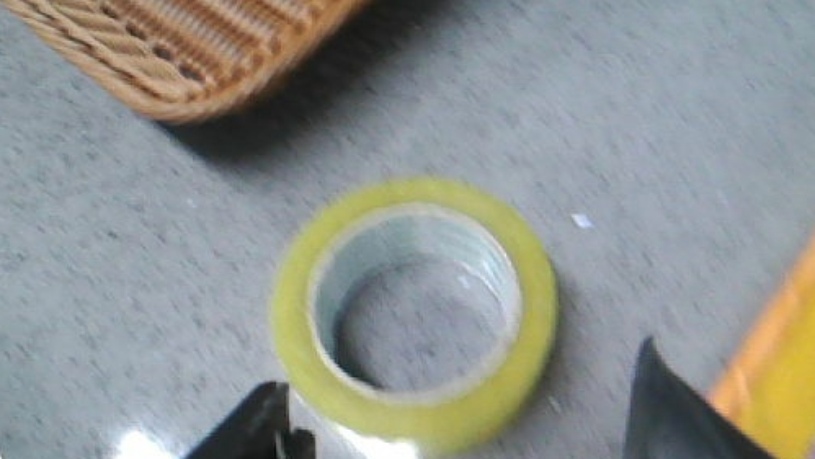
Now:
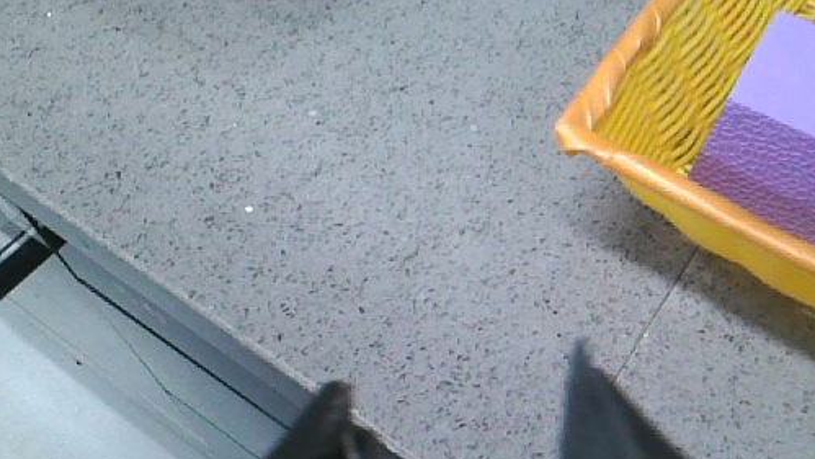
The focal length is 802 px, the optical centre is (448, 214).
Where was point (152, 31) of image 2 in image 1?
[152, 242]
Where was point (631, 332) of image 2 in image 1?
out of view
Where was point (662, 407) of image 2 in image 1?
out of view
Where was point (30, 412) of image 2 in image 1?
hidden
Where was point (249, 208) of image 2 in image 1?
out of view
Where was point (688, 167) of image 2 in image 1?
out of view
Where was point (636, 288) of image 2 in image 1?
out of view
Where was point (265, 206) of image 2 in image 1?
out of view
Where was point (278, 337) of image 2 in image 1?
out of view
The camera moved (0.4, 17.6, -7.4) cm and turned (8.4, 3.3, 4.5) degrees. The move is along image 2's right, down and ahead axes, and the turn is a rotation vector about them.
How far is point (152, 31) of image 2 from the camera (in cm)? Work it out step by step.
Same point in image 1: (152, 242)
Lens distortion: small
With the camera's turn undone = (152, 242) rotated by (-8.4, -3.3, -4.5) degrees = (100, 389)
Disparity in y = 389 - 31 = 358 px
Pixels from centre = 389 - 214 = 175 px
Depth = (focal length * move down - pixels from centre * move ahead) / disparity = (802 * 17.6 - 175 * (-7.4)) / 358 = (14115.2 - (-1295)) / 358 = 15410.2 / 358 = 43.0 cm
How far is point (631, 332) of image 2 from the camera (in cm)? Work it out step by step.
Same point in image 1: out of view, so can't triangulate
Depth: about 33.0 cm
